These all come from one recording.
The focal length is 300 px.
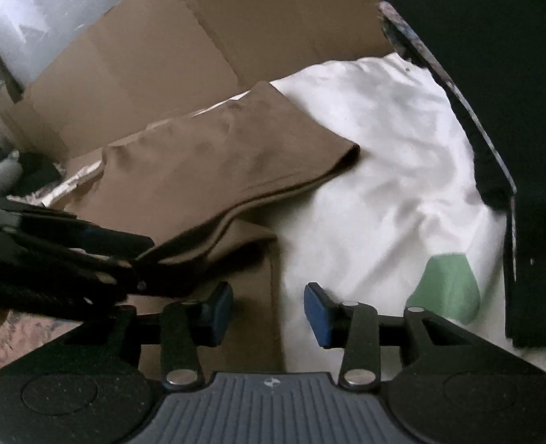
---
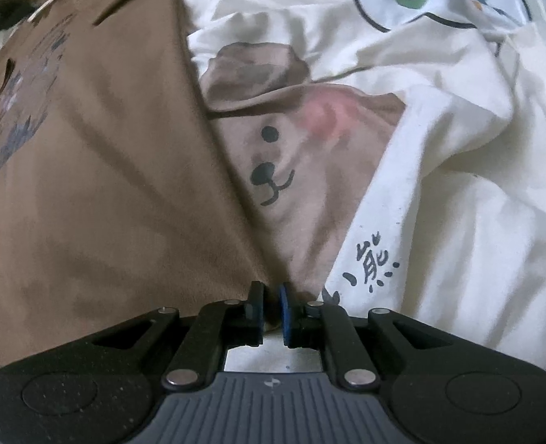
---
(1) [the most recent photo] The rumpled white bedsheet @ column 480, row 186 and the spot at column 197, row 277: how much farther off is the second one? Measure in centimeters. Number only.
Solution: 4.4
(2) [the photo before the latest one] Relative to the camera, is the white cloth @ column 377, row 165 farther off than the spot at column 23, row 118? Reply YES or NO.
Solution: NO
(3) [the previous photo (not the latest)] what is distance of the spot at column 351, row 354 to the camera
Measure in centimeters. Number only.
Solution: 6.6
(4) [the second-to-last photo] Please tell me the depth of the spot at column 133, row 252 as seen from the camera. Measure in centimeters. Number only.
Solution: 16.0
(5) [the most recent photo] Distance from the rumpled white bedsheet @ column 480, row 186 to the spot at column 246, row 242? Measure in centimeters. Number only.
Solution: 12.7
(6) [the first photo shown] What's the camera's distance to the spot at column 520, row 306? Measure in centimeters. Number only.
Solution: 8.9
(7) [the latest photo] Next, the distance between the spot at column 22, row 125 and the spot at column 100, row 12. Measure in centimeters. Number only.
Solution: 17.1
